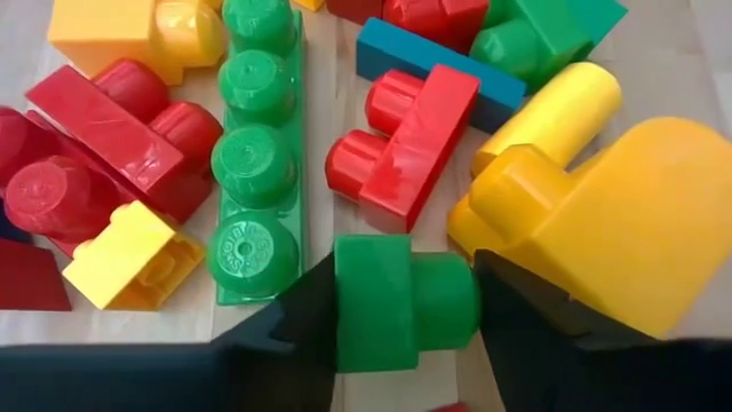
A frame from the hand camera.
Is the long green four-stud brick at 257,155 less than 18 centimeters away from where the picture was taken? yes
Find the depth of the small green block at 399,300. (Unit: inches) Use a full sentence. In camera coordinates, the small green block at 399,300 has a depth of 3 inches.
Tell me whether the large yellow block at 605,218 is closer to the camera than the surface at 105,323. yes
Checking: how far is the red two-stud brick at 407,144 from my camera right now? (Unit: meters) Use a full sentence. The distance from the camera to the red two-stud brick at 407,144 is 0.13 meters.
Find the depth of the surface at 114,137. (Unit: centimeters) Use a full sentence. The surface at 114,137 is at a depth of 13 centimeters.
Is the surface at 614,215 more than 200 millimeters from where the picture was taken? no
